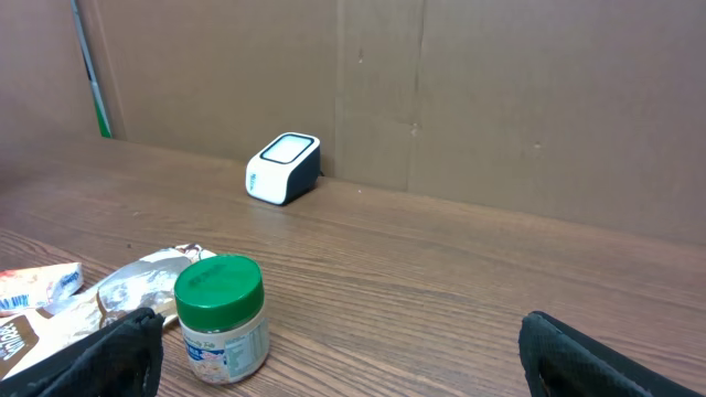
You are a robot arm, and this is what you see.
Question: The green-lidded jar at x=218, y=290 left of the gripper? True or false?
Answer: true

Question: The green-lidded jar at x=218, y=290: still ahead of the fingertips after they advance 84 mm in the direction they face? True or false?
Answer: true

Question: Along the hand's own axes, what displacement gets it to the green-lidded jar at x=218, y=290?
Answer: left: 99 mm; down: 103 mm; forward: 141 mm

